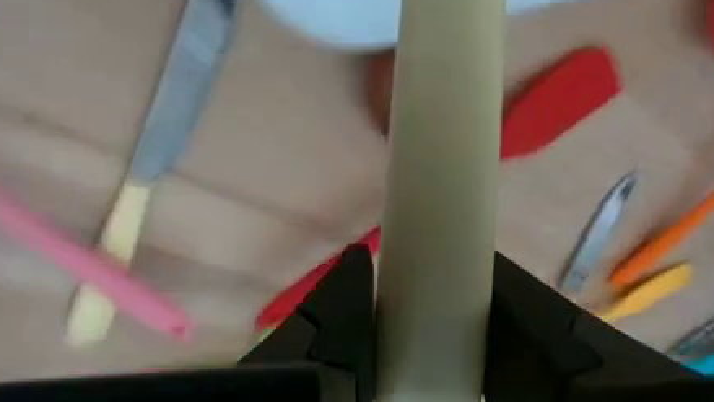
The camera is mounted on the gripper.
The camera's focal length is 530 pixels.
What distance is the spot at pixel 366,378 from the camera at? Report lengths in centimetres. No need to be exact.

8 cm or so.

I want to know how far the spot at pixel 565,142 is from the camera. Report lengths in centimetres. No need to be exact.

Around 26 cm.

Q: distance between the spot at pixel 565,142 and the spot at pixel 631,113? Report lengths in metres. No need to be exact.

Around 0.04 m.

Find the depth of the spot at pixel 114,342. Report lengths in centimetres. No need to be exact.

Close to 28 cm.

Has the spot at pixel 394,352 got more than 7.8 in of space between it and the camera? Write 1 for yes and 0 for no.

0

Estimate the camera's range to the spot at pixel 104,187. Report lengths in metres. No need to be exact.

Its depth is about 0.21 m.

